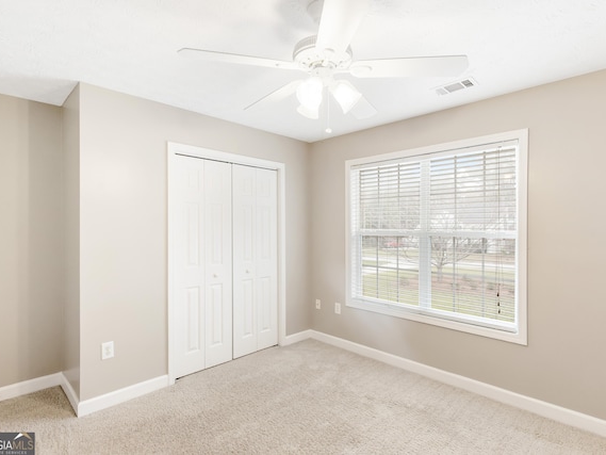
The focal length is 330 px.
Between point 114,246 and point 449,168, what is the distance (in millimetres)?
2824

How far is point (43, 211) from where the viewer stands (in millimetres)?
2805

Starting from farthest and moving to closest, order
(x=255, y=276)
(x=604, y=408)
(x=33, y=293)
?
(x=255, y=276) > (x=33, y=293) > (x=604, y=408)

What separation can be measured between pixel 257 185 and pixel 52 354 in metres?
2.34

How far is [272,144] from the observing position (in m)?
3.67

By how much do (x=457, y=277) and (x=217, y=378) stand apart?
2284mm

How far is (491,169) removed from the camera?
2.67 m

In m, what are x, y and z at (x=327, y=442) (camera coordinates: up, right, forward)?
(-1.35, 0.15, 2.10)

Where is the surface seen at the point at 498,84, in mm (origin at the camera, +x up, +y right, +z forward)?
(1025, 1408, 2382)

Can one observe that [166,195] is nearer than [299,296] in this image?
Yes

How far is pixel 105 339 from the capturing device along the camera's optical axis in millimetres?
2532

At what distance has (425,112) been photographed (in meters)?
2.97

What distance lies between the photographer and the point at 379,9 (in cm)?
155

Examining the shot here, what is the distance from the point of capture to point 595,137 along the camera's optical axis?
2167mm

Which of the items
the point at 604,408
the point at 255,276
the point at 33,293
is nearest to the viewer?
the point at 604,408

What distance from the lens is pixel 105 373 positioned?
2.53 meters

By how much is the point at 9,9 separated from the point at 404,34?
192cm

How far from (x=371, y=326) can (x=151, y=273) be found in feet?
7.08

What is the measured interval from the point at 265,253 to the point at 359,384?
1.61 metres

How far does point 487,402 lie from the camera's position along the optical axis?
100 inches

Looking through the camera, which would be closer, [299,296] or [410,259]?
[410,259]

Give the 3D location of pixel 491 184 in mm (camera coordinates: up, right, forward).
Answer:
(343, 1519, 2671)

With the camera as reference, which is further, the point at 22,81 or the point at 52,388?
the point at 52,388
